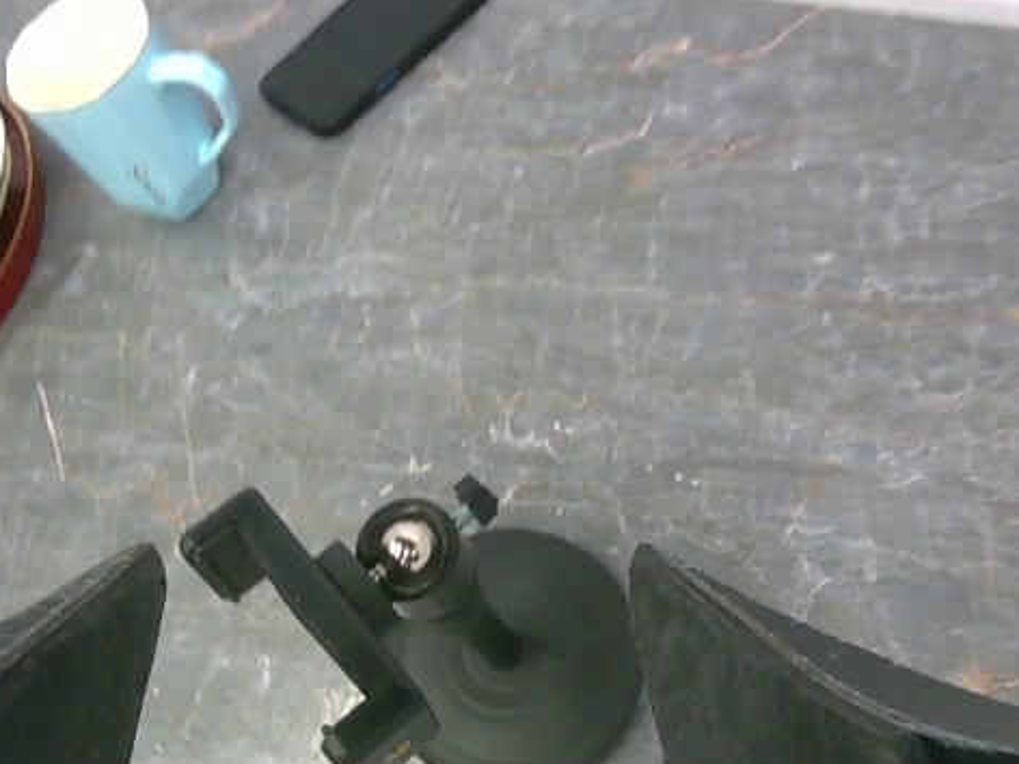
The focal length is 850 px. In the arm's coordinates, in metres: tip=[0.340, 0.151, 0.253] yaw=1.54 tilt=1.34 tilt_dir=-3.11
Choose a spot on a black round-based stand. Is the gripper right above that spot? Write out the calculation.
Black round-based stand: at (532, 726)
Where the gripper would land: (541, 735)
Gap right in the image ≈ -0.003 m
Gap up in the image ≈ 0.003 m
Image right, in the arm's axes = (cos(yaw), sin(yaw)) = (cos(1.54), sin(1.54)) = (0.031, 1.000)
Image up, in the arm's axes = (-sin(yaw), cos(yaw)) = (-1.000, 0.031)
Move = gap right × image right + gap up × image up = -0.003 × (0.031, 1.000) + 0.003 × (-1.000, 0.031) = (-0.003, -0.003) m
New position = tip + move = (0.340, 0.151) + (-0.003, -0.003) = (0.337, 0.148) m
Length of the move = √((-0.003)² + (-0.003)²) = 0.004 m
Lined up (within 0.02 m)? 0.004 < 0.02, so yes
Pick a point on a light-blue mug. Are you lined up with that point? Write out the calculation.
Light-blue mug: at (96, 74)
Where the gripper would land: (541, 735)
Gap right in the image ≈ -0.188 m
Gap up in the image ≈ 0.312 m
Image right, in the arm's axes = (cos(yaw), sin(yaw)) = (cos(1.54), sin(1.54)) = (0.031, 1.000)
Image up, in the arm's axes = (-sin(yaw), cos(yaw)) = (-1.000, 0.031)
Move = gap right × image right + gap up × image up = -0.188 × (0.031, 1.000) + 0.312 × (-1.000, 0.031) = (-0.318, -0.178) m
New position = tip + move = (0.340, 0.151) + (-0.318, -0.178) = (0.022, -0.027) m
Length of the move = √((-0.318)² + (-0.178)²) = 0.364 m
Lined up (within 0.02 m)? 0.364 ≥ 0.02, so no
